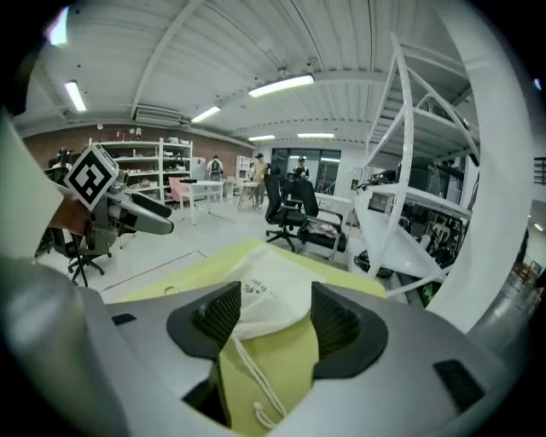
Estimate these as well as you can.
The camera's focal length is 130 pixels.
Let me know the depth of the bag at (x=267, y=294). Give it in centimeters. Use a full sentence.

The z-distance from the camera to the bag at (x=267, y=294) is 31 cm.

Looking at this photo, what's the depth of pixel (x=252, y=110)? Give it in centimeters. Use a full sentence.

In this image, the depth of pixel (x=252, y=110) is roughly 301 cm.

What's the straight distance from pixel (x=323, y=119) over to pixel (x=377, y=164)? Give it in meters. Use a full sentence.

The distance separating pixel (x=323, y=119) and pixel (x=377, y=164) is roughly 2.70 m.

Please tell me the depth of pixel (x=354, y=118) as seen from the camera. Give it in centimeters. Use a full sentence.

In camera coordinates, pixel (x=354, y=118) has a depth of 254 cm.

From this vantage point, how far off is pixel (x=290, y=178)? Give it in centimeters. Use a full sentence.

The depth of pixel (x=290, y=178) is 294 cm.

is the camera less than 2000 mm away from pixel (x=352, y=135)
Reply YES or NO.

NO.

